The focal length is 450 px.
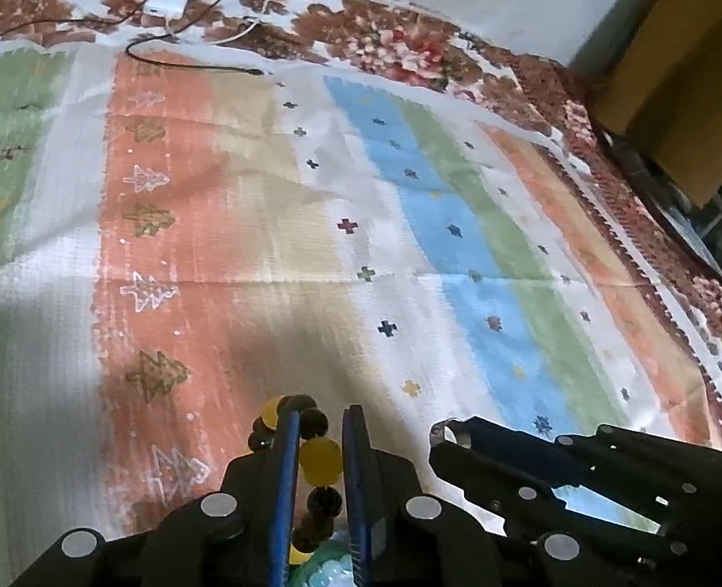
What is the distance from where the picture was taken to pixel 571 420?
1.373ft

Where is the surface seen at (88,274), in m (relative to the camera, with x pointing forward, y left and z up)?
(0.286, 0.198, 0.016)

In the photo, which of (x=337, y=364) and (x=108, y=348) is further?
(x=337, y=364)

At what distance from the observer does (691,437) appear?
504 millimetres

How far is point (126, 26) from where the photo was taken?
533 mm

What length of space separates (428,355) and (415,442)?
8.5 cm

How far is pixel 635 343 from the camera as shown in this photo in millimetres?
585

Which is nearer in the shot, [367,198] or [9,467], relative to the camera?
[9,467]

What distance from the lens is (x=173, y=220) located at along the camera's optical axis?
345 millimetres

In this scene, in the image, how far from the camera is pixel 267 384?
11.92 inches

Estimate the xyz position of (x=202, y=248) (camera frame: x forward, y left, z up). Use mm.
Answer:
(350, 128, 38)

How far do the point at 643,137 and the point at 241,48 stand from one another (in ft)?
3.578

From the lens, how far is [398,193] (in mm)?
510

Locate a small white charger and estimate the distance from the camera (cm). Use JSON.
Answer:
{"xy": [168, 0], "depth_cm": 59.9}

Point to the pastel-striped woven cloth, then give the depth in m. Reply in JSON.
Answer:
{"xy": [164, 194], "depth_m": 0.364}

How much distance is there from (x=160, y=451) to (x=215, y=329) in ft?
0.331

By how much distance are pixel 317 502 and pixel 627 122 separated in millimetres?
1345

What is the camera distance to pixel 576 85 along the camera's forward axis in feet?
3.592

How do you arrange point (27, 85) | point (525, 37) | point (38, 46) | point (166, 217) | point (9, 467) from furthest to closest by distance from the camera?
point (525, 37) → point (38, 46) → point (27, 85) → point (166, 217) → point (9, 467)
